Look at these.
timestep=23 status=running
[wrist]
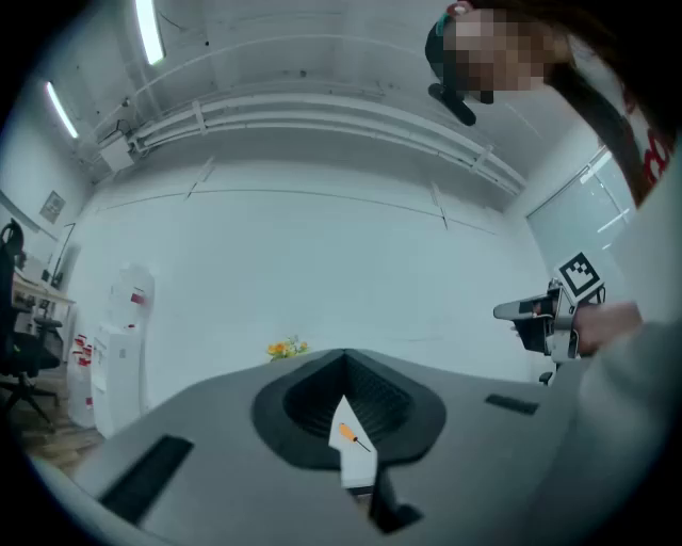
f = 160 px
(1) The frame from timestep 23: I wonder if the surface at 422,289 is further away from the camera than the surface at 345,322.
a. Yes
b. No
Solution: a. Yes
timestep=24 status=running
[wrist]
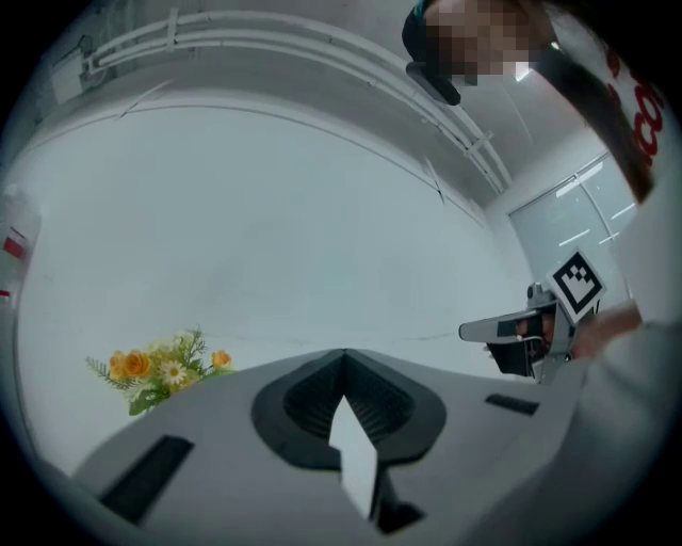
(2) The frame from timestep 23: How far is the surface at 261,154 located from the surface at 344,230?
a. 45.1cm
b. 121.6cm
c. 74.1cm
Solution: b. 121.6cm
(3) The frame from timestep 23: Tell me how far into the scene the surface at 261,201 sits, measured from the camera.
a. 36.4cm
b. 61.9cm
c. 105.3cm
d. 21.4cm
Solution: c. 105.3cm
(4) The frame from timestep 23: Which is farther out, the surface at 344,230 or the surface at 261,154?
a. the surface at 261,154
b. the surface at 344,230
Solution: a. the surface at 261,154
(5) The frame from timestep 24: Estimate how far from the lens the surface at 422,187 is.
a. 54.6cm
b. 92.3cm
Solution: b. 92.3cm
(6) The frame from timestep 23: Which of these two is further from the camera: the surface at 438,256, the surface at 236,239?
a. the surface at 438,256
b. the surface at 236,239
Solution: a. the surface at 438,256
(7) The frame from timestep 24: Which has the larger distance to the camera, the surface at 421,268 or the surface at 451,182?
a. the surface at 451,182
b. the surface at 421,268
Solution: a. the surface at 451,182
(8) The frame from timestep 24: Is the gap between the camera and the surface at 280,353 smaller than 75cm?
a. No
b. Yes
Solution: b. Yes
